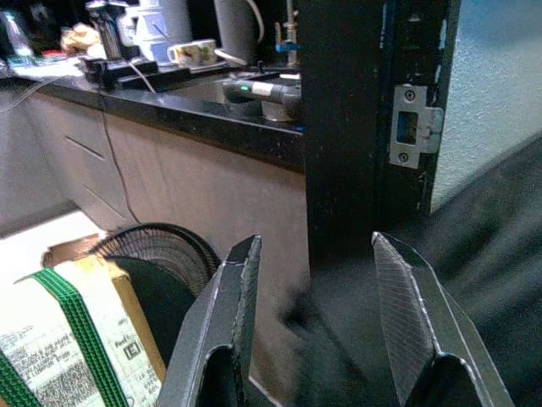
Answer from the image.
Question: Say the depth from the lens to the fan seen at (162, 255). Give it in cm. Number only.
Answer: 69.9

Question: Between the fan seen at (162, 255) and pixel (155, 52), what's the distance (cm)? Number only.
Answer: 61.8

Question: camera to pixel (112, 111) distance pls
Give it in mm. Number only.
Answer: 904

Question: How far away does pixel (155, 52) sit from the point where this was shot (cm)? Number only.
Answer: 98.1

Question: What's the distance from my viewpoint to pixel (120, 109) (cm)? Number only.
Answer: 85.6

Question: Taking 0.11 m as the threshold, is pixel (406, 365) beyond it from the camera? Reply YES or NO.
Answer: NO.

